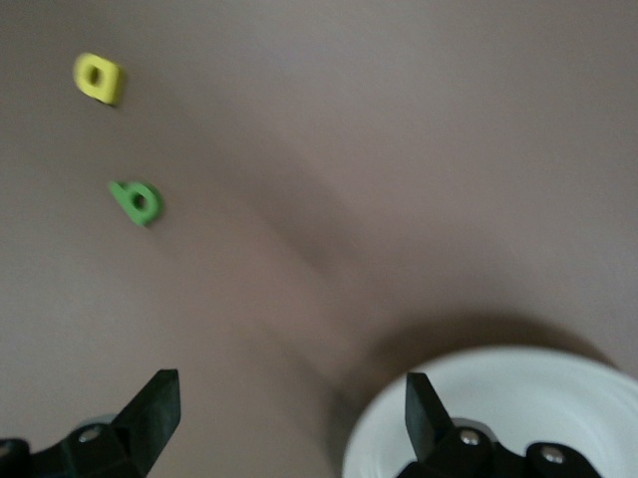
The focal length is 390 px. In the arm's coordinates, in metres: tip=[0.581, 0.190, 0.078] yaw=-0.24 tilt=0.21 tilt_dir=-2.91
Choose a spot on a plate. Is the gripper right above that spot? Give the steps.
Plate: at (530, 393)
Going straight down, the gripper lands at: (328, 307)
Error right in the image ≈ 0.121 m
Error up in the image ≈ -0.043 m
Image right, in the arm's axes = (cos(yaw), sin(yaw)) = (cos(-0.24), sin(-0.24)) = (0.971, -0.238)
Image up, in the arm's axes = (-sin(yaw), cos(yaw)) = (0.238, 0.971)
Move = error right · image right + error up · image up = 0.121 · (0.971, -0.238) + (-0.043) · (0.238, 0.971) = (0.107, -0.071) m
Goal = tip + move = (0.581, 0.190) + (0.107, -0.071) = (0.688, 0.119) m
Distance to move = √(0.107² + (-0.071)²) = 0.128 m
Lined up (within 0.02 m)? 0.128 ≥ 0.02, so no
